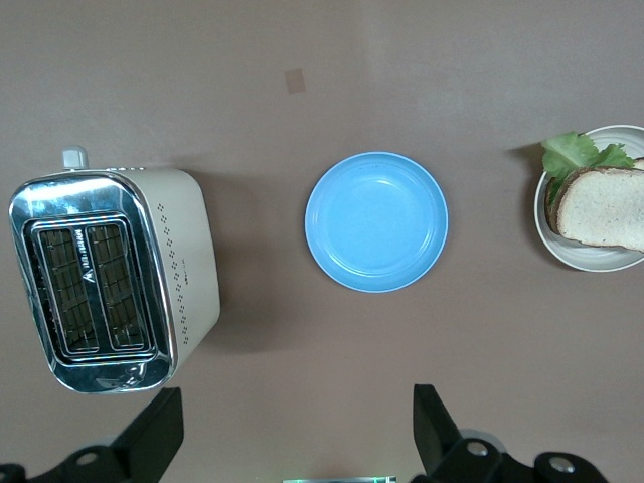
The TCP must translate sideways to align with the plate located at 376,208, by 0.083 m to the right.
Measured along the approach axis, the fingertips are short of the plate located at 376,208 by 0.400 m.
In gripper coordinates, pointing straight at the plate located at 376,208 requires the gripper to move up.
